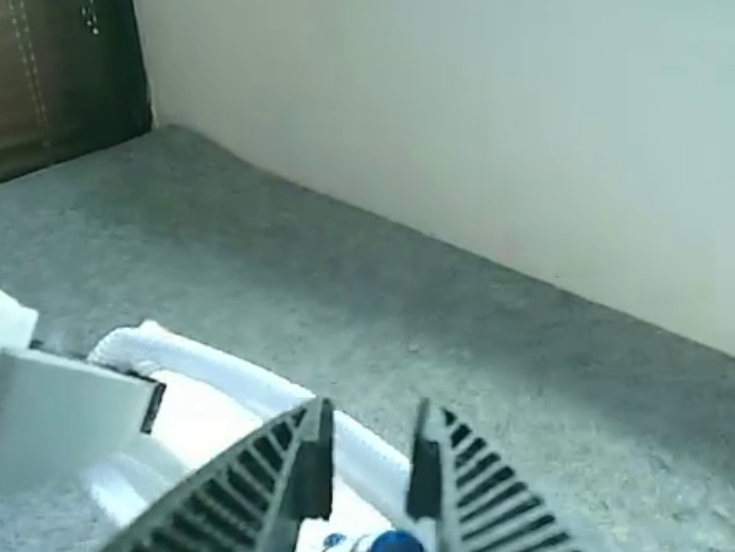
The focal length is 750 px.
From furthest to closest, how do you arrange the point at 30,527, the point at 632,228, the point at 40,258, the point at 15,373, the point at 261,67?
the point at 261,67, the point at 40,258, the point at 632,228, the point at 30,527, the point at 15,373

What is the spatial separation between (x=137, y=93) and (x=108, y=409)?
661mm

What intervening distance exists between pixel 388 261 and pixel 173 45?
307 mm

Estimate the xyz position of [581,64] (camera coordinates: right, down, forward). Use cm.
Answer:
(12.5, -12.4, 43.7)

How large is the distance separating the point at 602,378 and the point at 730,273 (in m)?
0.096

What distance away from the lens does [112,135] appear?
2.475 ft

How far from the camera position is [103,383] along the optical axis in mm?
141

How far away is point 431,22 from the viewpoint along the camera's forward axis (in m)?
0.492

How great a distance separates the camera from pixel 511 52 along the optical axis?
463 millimetres

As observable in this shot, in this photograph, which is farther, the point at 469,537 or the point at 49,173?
the point at 49,173

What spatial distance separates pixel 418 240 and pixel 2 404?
46.9 centimetres

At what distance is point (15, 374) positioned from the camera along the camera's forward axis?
11.7cm

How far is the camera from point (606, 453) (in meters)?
0.391

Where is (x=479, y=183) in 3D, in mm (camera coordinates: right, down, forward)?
(79, -65, 525)

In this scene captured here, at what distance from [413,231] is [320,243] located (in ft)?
0.242

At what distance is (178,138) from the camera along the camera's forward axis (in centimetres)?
73.3

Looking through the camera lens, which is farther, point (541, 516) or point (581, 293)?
point (581, 293)

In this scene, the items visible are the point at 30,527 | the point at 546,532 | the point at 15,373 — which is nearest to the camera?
the point at 546,532

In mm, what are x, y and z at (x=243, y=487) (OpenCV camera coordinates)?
(-17, 30, 105)

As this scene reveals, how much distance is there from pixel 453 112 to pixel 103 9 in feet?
1.216

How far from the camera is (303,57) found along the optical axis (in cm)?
58.4

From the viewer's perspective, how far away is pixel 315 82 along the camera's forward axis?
58.7cm
